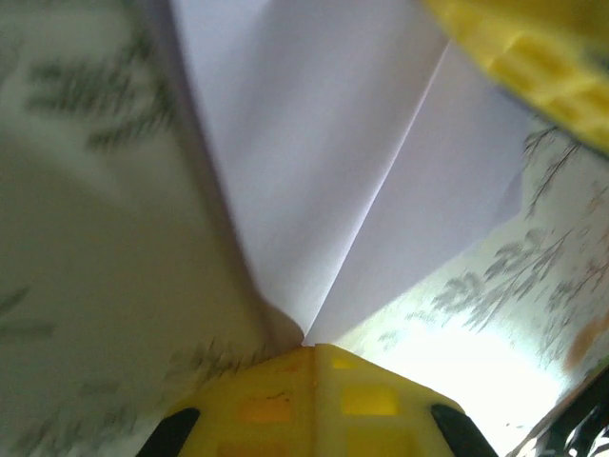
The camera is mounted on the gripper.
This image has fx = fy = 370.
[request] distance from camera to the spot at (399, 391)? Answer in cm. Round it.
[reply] 7 cm.
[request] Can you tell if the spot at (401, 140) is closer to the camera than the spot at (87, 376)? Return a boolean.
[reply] False
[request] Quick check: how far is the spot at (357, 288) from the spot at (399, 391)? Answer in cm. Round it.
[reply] 3 cm.
